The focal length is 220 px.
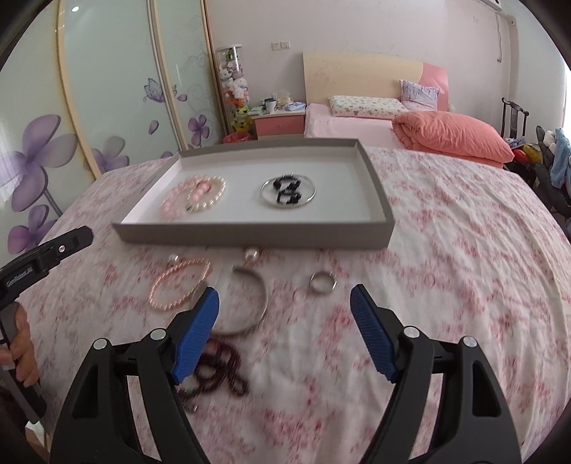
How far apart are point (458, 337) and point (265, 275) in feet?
0.583

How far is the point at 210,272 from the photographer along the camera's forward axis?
198mm

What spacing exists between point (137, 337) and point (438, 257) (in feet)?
0.967

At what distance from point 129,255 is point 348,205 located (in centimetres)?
27.7

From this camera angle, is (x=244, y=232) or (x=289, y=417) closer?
(x=289, y=417)

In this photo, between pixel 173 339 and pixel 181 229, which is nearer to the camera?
pixel 173 339

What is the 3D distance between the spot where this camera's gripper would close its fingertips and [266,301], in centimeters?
4.3

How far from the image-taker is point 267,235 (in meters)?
0.197

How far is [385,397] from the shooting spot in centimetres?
10.3

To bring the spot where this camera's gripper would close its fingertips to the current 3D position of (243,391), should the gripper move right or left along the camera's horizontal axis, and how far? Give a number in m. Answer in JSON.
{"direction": "left", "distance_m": 0.029}

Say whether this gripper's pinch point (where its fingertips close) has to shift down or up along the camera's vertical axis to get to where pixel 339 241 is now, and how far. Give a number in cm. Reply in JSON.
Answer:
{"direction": "up", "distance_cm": 2.8}

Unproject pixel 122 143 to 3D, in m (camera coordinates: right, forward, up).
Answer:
(-0.903, 0.905, 0.490)

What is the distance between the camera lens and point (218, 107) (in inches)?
77.06

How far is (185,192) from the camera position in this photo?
29.6cm

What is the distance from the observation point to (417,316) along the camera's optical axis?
0.143 metres

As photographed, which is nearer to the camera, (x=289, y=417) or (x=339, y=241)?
(x=289, y=417)

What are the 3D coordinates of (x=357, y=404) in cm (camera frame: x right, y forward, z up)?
(4.7, 10.4, -11.1)

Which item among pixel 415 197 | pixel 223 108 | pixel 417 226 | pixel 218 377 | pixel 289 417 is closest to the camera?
pixel 289 417

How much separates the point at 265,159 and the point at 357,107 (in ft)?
5.019

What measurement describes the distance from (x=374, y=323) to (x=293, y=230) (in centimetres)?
12.0

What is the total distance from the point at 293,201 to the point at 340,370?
0.184 metres

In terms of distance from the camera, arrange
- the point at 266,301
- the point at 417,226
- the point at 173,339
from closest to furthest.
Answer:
the point at 173,339 < the point at 266,301 < the point at 417,226

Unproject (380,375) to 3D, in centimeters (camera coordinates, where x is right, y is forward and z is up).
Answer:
(6.5, 11.6, -9.8)

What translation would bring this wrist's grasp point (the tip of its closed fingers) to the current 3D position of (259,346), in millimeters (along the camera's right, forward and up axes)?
(-20, 14, -47)

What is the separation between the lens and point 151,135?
113.0 centimetres

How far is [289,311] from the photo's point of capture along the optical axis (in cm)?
16.3

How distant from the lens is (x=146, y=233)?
0.219 m
